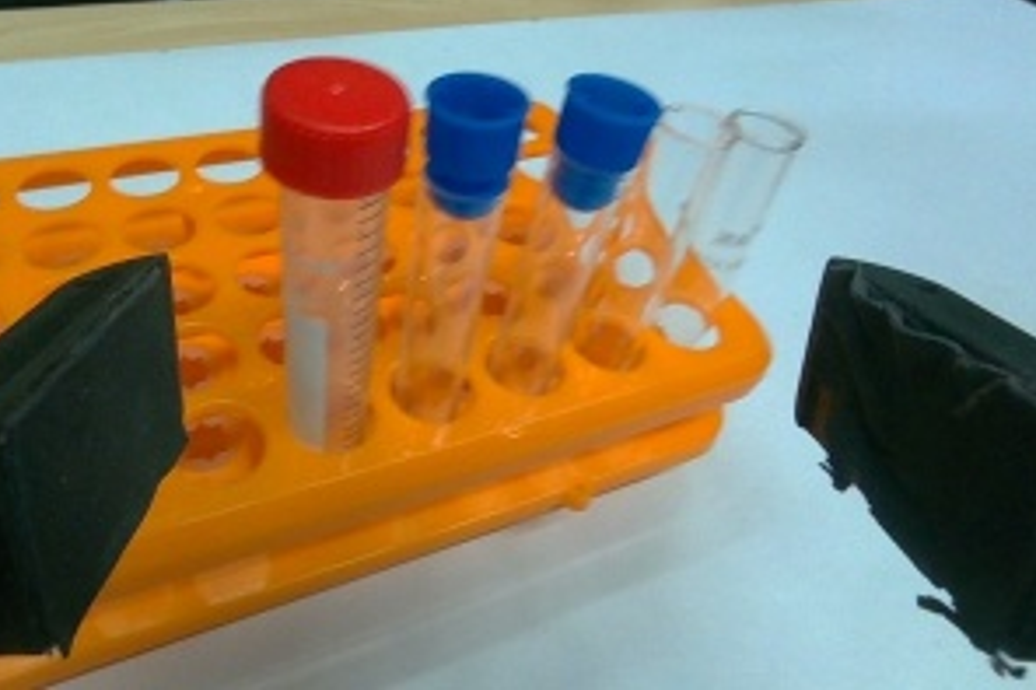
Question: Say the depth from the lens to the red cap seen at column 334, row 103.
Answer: About 10.1 cm from the camera.

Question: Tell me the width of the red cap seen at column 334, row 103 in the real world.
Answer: 1.9 cm or so.

